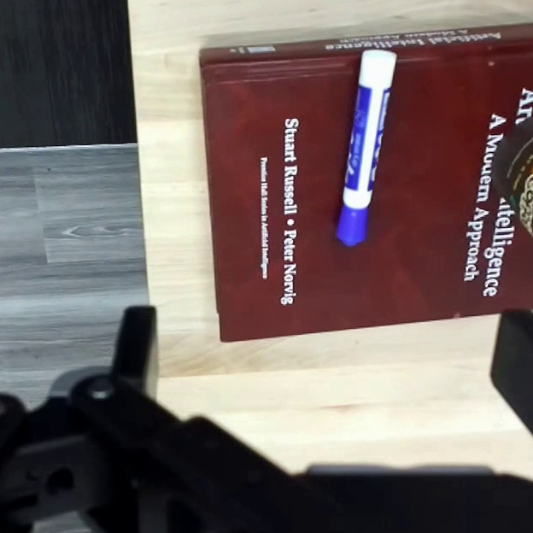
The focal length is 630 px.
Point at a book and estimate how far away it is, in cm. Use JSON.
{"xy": [429, 186], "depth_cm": 40.5}
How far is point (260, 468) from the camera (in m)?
0.087
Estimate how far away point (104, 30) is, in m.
1.183
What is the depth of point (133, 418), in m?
0.106
